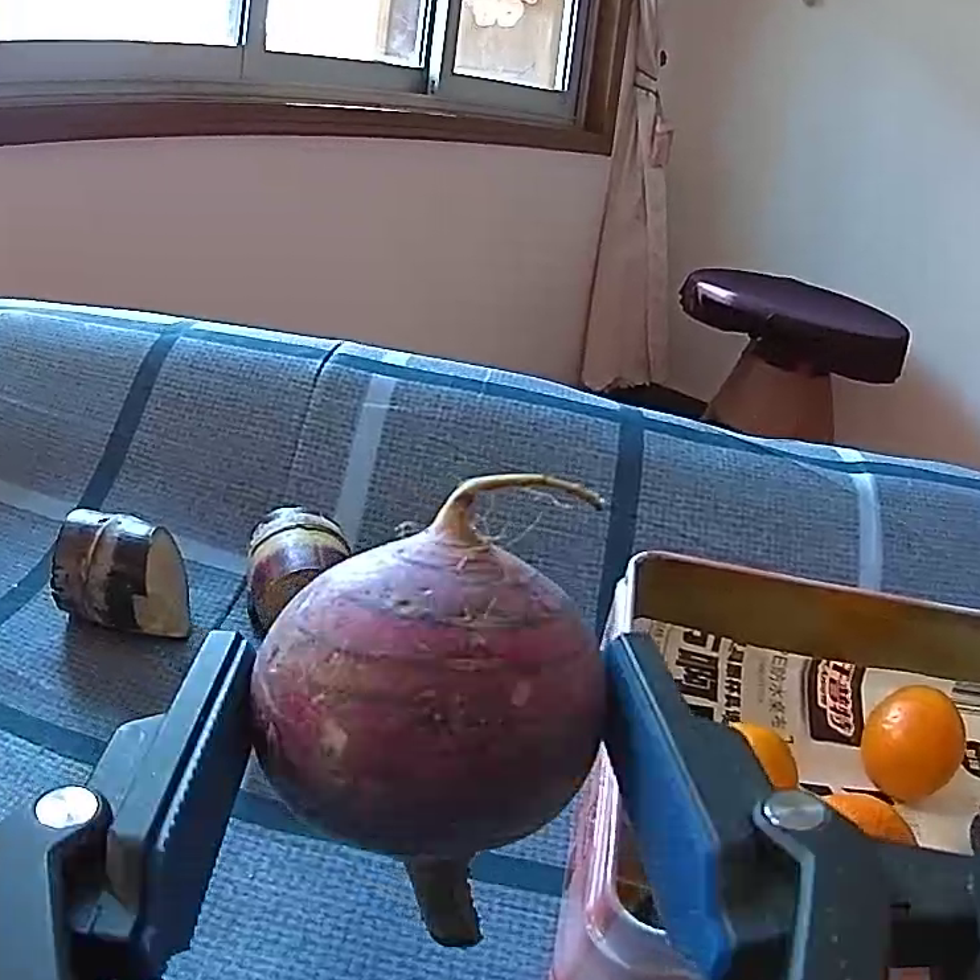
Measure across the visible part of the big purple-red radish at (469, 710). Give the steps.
Real size ≈ 4.7 cm
Edge pixels: (250, 710), (603, 710)
Size in pixels = 603 - 250 = 353 px
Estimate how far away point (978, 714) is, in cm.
24.4
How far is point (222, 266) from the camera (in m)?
1.39
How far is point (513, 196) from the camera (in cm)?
195.1
